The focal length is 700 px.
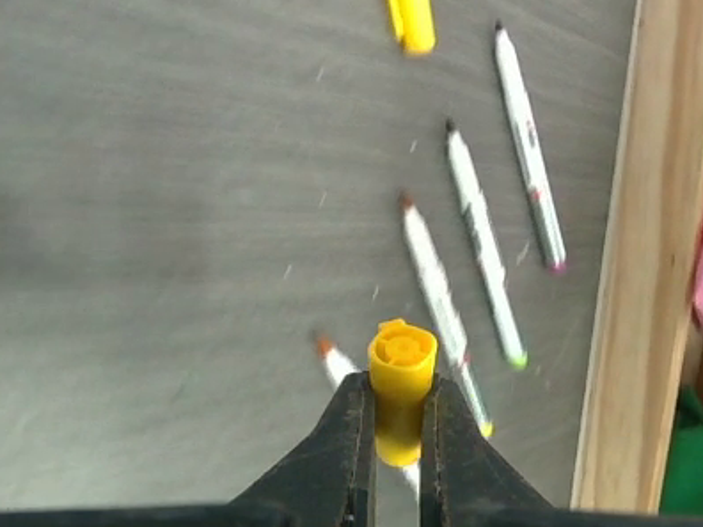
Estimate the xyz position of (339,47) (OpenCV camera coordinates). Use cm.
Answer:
(-0.3, -7.0, 23.3)

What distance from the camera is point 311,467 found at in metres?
0.092

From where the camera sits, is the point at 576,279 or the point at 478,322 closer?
the point at 478,322

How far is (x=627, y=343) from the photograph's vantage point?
399 millimetres

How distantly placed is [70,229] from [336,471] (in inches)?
4.59

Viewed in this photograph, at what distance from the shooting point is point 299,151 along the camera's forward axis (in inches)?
8.97

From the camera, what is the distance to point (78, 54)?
17.5cm

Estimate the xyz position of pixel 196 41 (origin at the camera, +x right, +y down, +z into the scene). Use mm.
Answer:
(-42, -60, 196)

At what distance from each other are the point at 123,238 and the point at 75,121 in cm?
3.1

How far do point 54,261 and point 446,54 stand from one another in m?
0.166

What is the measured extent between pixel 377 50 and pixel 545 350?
0.654ft

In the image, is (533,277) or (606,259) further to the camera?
(606,259)

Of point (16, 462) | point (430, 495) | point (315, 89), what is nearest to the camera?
point (430, 495)

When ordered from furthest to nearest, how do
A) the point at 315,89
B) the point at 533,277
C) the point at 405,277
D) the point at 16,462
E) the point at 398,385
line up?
the point at 533,277 > the point at 405,277 > the point at 315,89 > the point at 16,462 > the point at 398,385

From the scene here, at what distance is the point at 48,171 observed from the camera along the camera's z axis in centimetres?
17.3

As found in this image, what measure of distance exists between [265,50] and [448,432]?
0.475 ft

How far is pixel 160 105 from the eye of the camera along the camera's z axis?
0.192 meters

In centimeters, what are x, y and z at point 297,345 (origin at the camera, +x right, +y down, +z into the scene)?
(-1.8, 2.8, 24.0)

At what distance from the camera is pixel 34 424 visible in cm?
17.9

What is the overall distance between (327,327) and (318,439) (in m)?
0.145

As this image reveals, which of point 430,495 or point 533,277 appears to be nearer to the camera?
point 430,495

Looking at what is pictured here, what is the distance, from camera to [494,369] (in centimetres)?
33.5

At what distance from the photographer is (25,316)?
17.4cm
